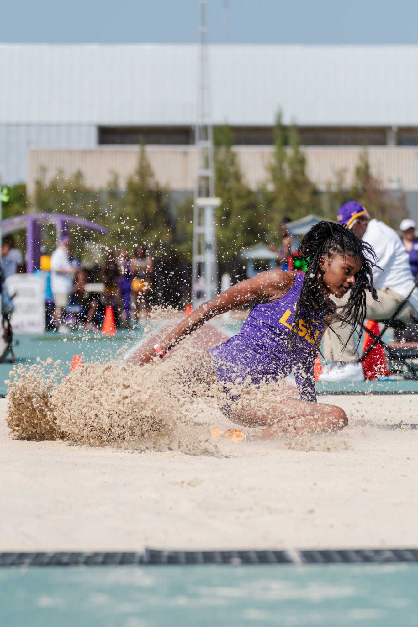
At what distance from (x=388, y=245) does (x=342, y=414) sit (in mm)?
4271

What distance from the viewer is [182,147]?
1969 inches

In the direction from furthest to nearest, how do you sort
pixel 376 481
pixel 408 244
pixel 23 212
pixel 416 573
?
pixel 23 212, pixel 408 244, pixel 376 481, pixel 416 573

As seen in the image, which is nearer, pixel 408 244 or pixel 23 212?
pixel 408 244

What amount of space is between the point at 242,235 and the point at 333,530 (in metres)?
43.3

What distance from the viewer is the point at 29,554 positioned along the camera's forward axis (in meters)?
3.11

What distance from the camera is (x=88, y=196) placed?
1734 inches

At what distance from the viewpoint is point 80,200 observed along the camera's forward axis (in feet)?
145

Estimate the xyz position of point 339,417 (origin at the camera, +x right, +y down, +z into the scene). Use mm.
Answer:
(831, 662, 5359)

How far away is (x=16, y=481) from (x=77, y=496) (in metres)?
0.48

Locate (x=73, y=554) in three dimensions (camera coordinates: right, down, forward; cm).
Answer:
(-50, 89, 309)

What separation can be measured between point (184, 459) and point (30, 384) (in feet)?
4.69

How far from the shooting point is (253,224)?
46.8 meters

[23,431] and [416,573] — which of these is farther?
[23,431]

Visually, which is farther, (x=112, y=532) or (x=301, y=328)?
(x=301, y=328)

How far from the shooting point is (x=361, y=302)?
222 inches

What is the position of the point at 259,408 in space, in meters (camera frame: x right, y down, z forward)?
(0.32, 0.61, 5.39)

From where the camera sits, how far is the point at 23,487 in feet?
13.3

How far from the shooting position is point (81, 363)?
5879 millimetres

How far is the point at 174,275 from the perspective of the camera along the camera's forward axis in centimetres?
4044

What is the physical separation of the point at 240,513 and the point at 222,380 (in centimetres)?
189

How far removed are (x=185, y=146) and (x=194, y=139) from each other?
5.74ft

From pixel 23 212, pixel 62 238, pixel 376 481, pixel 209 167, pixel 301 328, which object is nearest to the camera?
pixel 376 481
